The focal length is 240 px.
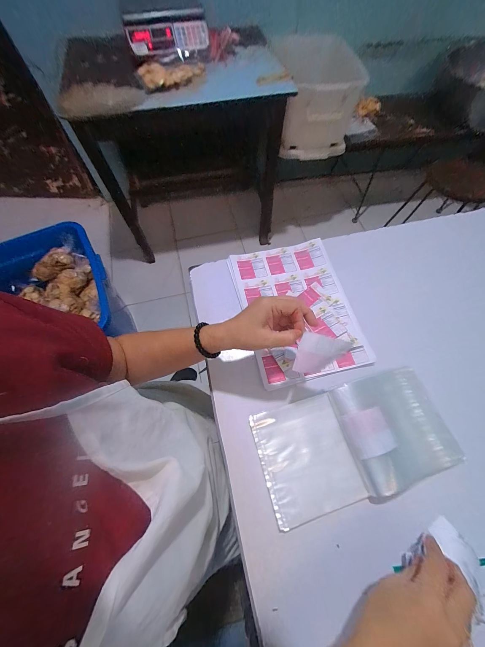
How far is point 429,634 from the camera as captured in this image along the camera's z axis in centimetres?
22.2

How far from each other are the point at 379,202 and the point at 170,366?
192.4 cm

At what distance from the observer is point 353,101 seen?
971mm

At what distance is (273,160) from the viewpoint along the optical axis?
1.240 m

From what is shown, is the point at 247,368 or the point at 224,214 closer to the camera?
the point at 247,368

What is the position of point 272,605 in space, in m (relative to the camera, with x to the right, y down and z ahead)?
(0.039, 0.365, 0.314)

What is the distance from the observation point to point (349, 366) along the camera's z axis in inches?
17.39

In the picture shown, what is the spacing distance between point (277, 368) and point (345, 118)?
119.3 centimetres

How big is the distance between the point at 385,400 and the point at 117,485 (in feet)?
1.302

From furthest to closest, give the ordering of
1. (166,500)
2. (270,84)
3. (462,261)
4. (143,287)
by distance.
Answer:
(143,287) → (270,84) → (462,261) → (166,500)

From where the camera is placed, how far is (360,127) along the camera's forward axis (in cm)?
126.1

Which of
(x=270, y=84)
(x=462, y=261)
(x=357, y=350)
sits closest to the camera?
(x=357, y=350)

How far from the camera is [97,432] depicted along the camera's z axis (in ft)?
0.748

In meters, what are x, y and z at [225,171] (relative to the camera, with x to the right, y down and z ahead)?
(-0.089, -0.816, 1.300)

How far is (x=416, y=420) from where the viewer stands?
0.392 m

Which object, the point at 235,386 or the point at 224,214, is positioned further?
the point at 224,214

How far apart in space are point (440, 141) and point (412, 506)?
6.505 feet

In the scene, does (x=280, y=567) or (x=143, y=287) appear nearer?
(x=280, y=567)

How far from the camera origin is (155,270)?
1530 mm

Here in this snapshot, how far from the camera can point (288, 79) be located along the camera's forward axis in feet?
2.802

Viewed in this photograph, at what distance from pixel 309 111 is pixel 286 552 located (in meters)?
1.339

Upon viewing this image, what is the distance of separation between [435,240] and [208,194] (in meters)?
1.271

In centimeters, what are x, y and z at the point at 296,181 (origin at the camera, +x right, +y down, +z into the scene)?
(36.6, -96.5, 165.1)
